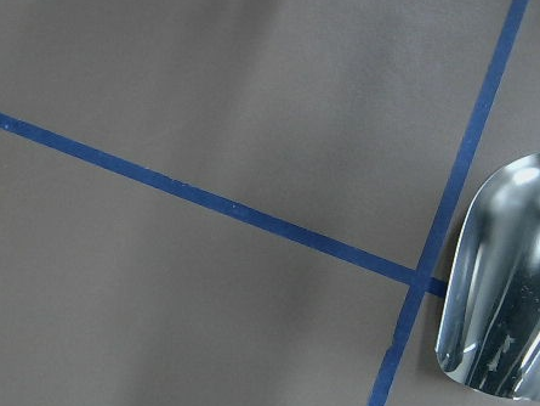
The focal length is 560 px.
range to pixel (x=168, y=24) (centimetres):
37.6
pixel (x=162, y=134) range from camera (centimetres):
36.6
camera range to pixel (x=90, y=281) (centimetres):
35.4
